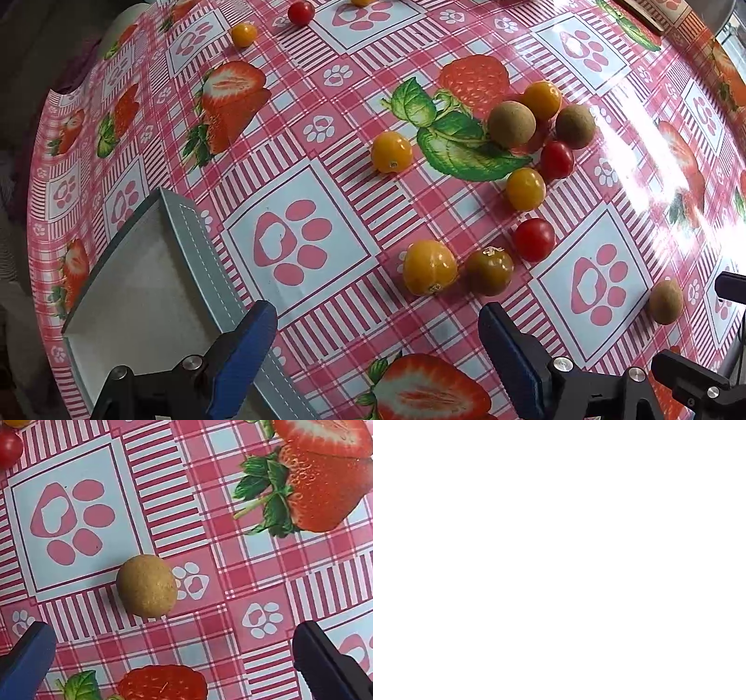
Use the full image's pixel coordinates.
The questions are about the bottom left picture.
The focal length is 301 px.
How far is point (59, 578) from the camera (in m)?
0.150
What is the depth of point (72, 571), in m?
0.149
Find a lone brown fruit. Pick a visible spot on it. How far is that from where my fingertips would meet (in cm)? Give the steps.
Where the fingertips would meet: at (175, 623), depth ≈ 12.9 cm
Lone brown fruit: at (146, 585), depth ≈ 12.3 cm
Ahead = object depth − fingertip depth = 12.3 − 12.9 = -0.6 cm
Right of the fingertips ≈ -1.2 cm
Down from the fingertips ≈ -1.8 cm
Straight-line distance = √(ahead² + right² + down²) = √((-0.6)² + (-1.2)² + (-1.8)²) = 2.2 cm
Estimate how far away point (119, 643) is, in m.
0.146
